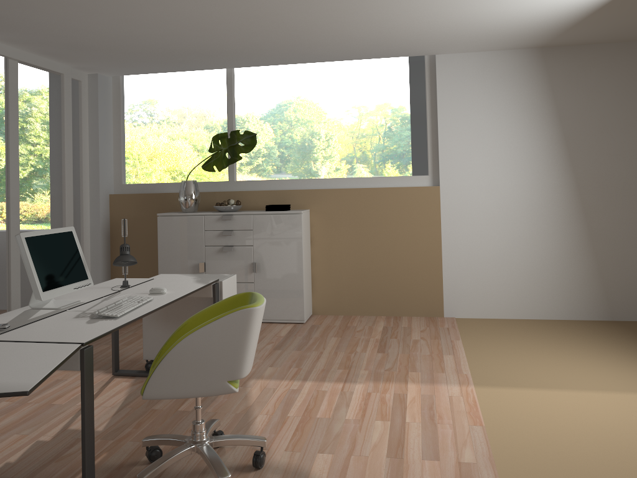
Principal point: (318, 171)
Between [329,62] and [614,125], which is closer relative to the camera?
[614,125]

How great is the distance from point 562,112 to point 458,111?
0.97 metres

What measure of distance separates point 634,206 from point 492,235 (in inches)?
52.1

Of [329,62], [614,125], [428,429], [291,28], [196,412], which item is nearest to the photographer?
[196,412]

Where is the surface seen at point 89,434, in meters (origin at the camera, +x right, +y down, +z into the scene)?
(-0.98, 1.13, 2.35)

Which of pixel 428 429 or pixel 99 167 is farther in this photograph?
pixel 99 167

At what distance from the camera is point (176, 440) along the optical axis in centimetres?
259

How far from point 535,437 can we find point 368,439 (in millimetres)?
870

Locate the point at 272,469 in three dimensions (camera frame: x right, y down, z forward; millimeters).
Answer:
(-219, 1411, 2591)

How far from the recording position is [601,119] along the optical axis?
5.22 metres

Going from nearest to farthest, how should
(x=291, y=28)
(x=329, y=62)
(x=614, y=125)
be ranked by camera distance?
(x=291, y=28) < (x=614, y=125) < (x=329, y=62)

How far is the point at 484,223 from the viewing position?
539 centimetres

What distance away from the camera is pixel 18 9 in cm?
384

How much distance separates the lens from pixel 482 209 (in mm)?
5399

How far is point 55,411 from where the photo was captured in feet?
11.0

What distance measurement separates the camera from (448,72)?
549 cm

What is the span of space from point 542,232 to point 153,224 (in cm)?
404

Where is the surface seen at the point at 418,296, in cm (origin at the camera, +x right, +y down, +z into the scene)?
(101, 126, 549)

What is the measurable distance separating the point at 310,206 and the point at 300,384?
2.29m

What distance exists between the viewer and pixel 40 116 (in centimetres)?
518

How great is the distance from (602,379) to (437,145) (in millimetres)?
2621

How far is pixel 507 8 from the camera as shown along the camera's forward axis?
4.10 m

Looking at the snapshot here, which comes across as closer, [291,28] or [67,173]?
[291,28]
